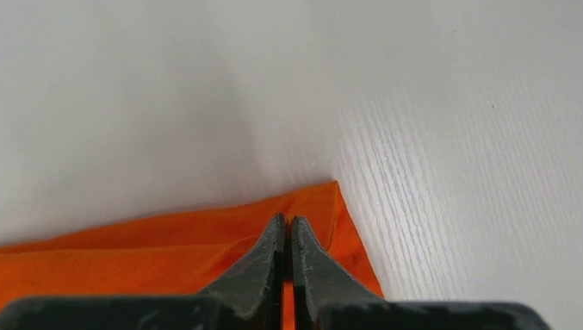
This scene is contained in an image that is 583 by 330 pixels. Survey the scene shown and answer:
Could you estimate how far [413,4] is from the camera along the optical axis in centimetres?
22.2

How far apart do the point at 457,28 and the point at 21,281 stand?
302mm

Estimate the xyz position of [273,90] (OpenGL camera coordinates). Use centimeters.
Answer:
(-1.1, 4.5, -22.6)

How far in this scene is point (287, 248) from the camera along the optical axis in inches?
4.34

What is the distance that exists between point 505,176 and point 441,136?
4.7 cm

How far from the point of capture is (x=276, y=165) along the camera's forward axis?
22.8 centimetres

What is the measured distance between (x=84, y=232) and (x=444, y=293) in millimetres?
227

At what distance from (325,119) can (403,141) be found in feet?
0.16

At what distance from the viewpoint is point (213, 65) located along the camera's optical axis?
22.6 cm

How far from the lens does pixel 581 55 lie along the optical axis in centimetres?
22.1

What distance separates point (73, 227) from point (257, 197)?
0.383 ft

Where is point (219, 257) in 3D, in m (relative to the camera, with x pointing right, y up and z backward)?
(-0.041, -0.053, -0.212)

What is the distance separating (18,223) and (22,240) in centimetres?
1.1

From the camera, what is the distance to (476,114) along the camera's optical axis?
224 mm

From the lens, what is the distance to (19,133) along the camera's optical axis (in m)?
0.23

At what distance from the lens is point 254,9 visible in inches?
8.82

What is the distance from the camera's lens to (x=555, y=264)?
0.23 metres

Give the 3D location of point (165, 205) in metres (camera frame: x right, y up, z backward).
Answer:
(-0.077, -0.025, -0.230)
